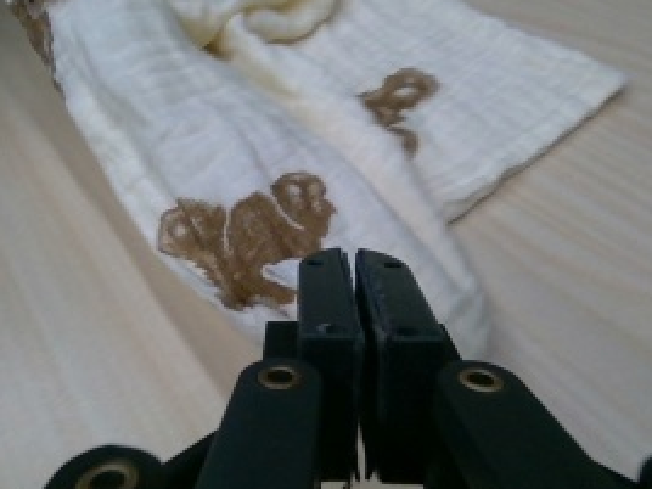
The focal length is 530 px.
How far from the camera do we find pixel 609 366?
0.158 m

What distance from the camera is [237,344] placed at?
0.171 meters

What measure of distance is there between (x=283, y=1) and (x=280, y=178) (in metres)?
0.154

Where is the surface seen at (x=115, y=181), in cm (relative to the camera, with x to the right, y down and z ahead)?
(-7.4, -2.2, 18.2)

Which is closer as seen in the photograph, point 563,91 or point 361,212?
point 361,212

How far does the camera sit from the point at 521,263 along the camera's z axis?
18.1cm

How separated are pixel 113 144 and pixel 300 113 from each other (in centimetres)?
7.7

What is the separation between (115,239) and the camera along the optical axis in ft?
0.663

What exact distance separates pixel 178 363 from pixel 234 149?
0.235 feet

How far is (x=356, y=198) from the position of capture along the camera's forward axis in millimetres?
164

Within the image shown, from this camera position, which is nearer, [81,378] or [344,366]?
[344,366]

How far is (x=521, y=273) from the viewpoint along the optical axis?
0.179m

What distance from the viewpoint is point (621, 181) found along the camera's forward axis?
0.649 feet

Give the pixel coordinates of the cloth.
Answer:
(268, 120)

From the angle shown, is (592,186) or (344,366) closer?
(344,366)

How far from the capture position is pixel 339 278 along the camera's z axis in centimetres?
9.3

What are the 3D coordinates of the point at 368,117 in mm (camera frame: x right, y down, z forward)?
(17, -51, 214)

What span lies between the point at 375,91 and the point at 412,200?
0.074 metres
